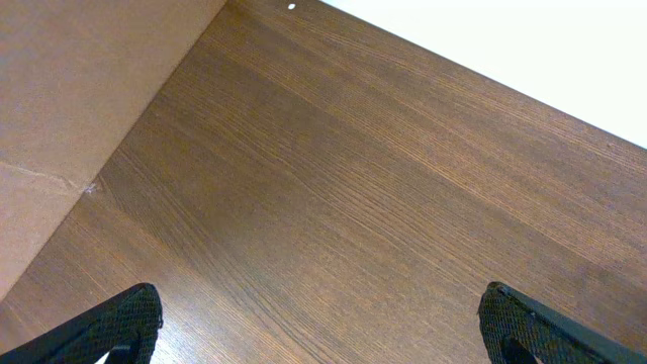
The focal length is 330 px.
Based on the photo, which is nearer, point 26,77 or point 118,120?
point 26,77

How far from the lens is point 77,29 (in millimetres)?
376

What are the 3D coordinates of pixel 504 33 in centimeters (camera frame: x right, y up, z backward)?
(20.2, 16.7, -36.5)

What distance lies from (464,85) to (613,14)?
0.547ft

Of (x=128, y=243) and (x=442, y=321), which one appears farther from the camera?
(x=128, y=243)

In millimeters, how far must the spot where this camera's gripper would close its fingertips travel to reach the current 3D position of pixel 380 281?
319

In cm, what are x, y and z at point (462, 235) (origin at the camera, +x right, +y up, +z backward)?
(16.5, -6.3, -39.3)

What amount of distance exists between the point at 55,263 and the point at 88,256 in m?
0.055

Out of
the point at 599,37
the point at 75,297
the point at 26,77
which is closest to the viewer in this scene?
the point at 599,37

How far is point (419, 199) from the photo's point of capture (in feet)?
1.347

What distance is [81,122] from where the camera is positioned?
435mm

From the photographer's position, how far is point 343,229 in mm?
417

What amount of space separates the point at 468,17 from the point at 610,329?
0.373 meters

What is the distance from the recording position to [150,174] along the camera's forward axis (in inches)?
18.98

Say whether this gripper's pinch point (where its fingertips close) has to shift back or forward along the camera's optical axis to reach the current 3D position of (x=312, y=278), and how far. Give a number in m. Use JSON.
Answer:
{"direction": "forward", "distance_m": 0.314}

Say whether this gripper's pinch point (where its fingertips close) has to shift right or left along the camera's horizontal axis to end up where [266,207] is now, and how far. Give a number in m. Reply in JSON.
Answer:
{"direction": "left", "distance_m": 0.077}

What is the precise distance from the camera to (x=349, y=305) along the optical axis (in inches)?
15.52

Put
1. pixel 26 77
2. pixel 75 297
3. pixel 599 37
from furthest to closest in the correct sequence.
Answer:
pixel 75 297 > pixel 26 77 > pixel 599 37

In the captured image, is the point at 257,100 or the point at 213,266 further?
the point at 257,100

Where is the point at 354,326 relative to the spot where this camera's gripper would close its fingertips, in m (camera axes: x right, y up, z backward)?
(0.036, -0.136, -0.293)

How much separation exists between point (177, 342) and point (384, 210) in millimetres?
314

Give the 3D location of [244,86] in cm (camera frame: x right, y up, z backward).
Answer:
(-12.1, 14.4, -49.1)

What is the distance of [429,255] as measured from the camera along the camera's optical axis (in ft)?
1.290

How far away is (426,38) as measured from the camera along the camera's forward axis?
1.461ft

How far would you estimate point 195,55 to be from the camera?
0.520 metres

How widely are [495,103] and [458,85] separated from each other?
53mm

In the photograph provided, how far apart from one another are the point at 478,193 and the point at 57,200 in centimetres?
57.4
